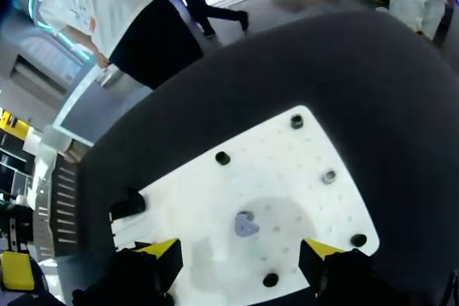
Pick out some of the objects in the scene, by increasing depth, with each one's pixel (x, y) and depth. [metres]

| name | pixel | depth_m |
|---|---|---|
| black cylindrical cap | [357, 240] | 0.121 |
| black cylindrical cap | [271, 279] | 0.133 |
| black cylindrical cap | [221, 157] | 0.172 |

